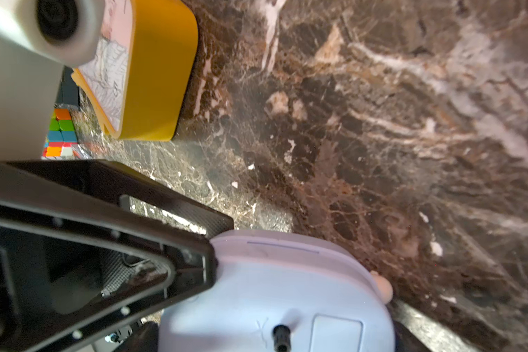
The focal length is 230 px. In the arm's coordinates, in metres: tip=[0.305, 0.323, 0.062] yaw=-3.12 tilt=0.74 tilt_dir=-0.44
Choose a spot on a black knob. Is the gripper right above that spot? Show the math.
Black knob: pixel (281, 340)
Spot straight below the gripper: (269, 332)
Error right in the picture: about 0.015 m
Error up in the picture: about 0.012 m, after correcting for the viewing angle (in raw pixels, the point is below the landing spot)
Picture right, in the arm's axes = (cos(yaw), sin(yaw)) = (cos(-3.12), sin(-3.12)) = (-1.000, -0.022)
Picture up, in the arm's axes = (-sin(yaw), cos(yaw)) = (0.022, -1.000)
Move = error right * picture right + error up * picture up = 0.015 * (-1.000, -0.022) + 0.012 * (0.022, -1.000) = (-0.015, -0.012) m
Goal = tip + move = (0.305, 0.323) + (-0.015, -0.012) = (0.290, 0.311) m
Distance to move = sqrt((-0.015)^2 + (-0.012)^2) = 0.019 m
Lined up (within 0.02 m)? 0.019 < 0.02, so yes
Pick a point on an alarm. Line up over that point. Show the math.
Alarm: pixel (255, 295)
Spot straight below the gripper: (269, 332)
Error right in the picture: about 0.004 m
Error up in the picture: about 0.023 m
Picture right, in the arm's axes = (cos(yaw), sin(yaw)) = (cos(-3.12), sin(-3.12)) = (-1.000, -0.022)
Picture up, in the arm's axes = (-sin(yaw), cos(yaw)) = (0.022, -1.000)
Move = error right * picture right + error up * picture up = 0.004 * (-1.000, -0.022) + 0.023 * (0.022, -1.000) = (-0.003, -0.023) m
Goal = tip + move = (0.305, 0.323) + (-0.003, -0.023) = (0.302, 0.300) m
Distance to move = sqrt((-0.003)^2 + (-0.023)^2) = 0.023 m
Already lined up (within 0.02 m)? 0.023 >= 0.02, so no
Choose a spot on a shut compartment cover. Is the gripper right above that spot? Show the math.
Shut compartment cover: pixel (334, 349)
Spot straight below the gripper: (269, 332)
Error right in the picture: about 0.027 m
Error up in the picture: about 0.006 m, after correcting for the viewing angle (in raw pixels, the point is below the landing spot)
Picture right, in the arm's axes = (cos(yaw), sin(yaw)) = (cos(-3.12), sin(-3.12)) = (-1.000, -0.022)
Picture up, in the arm's axes = (-sin(yaw), cos(yaw)) = (0.022, -1.000)
Move = error right * picture right + error up * picture up = 0.027 * (-1.000, -0.022) + 0.006 * (0.022, -1.000) = (-0.027, -0.007) m
Goal = tip + move = (0.305, 0.323) + (-0.027, -0.007) = (0.278, 0.316) m
Distance to move = sqrt((-0.027)^2 + (-0.007)^2) = 0.028 m
Lined up (within 0.02 m)? 0.028 >= 0.02, so no
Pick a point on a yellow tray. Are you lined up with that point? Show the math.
Yellow tray: pixel (159, 57)
Spot straight below the gripper: (269, 332)
Error right in the picture: about -0.105 m
Error up in the picture: about 0.125 m
Picture right, in the arm's axes = (cos(yaw), sin(yaw)) = (cos(-3.12), sin(-3.12)) = (-1.000, -0.022)
Picture up, in the arm's axes = (-sin(yaw), cos(yaw)) = (0.022, -1.000)
Move = error right * picture right + error up * picture up = -0.105 * (-1.000, -0.022) + 0.125 * (0.022, -1.000) = (0.108, -0.123) m
Goal = tip + move = (0.305, 0.323) + (0.108, -0.123) = (0.413, 0.200) m
Distance to move = sqrt(0.108^2 + (-0.123)^2) = 0.164 m
Lined up (within 0.02 m)? 0.164 >= 0.02, so no
